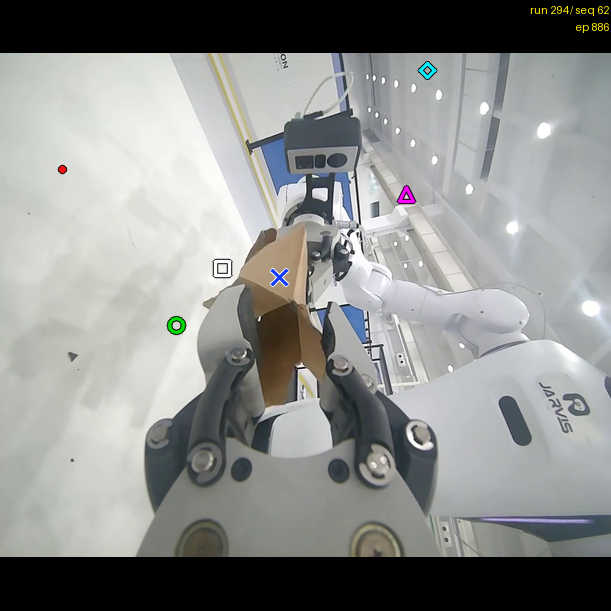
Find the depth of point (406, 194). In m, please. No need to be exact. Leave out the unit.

5.93

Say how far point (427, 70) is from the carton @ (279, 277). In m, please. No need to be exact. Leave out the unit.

7.06

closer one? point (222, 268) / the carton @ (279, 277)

carton @ (279, 277)

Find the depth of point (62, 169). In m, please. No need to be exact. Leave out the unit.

0.19

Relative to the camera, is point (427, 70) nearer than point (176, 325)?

no

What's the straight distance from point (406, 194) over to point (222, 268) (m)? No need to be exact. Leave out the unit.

6.99

